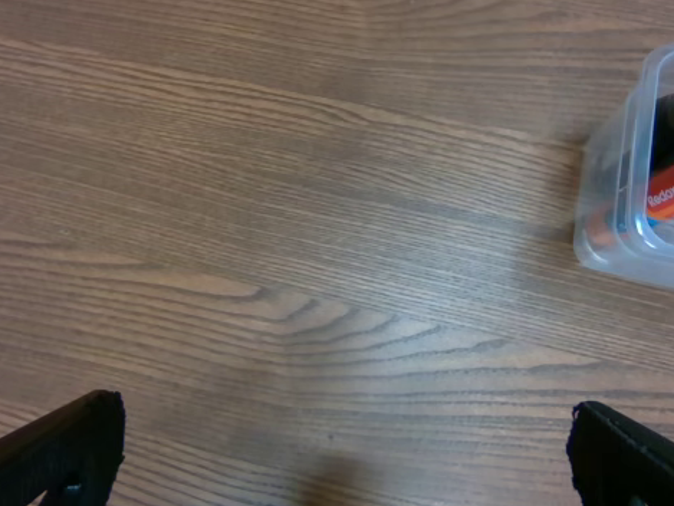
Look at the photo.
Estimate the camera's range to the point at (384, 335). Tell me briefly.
Relative to the camera, the point at (384, 335) sits at a depth of 13.3 in.
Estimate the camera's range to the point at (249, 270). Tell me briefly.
Relative to the camera, the point at (249, 270) sits at a depth of 13.8 in.
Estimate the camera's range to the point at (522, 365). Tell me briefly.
Relative to the camera, the point at (522, 365) sits at a depth of 13.1 in.
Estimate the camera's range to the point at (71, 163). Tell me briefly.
Relative to the camera, the point at (71, 163) sits at a depth of 14.7 in.
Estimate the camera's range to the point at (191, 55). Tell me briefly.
Relative to the camera, the point at (191, 55) sits at a depth of 15.4 in.
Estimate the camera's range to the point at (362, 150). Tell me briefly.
Relative to the camera, the point at (362, 150) sits at a depth of 14.5 in.
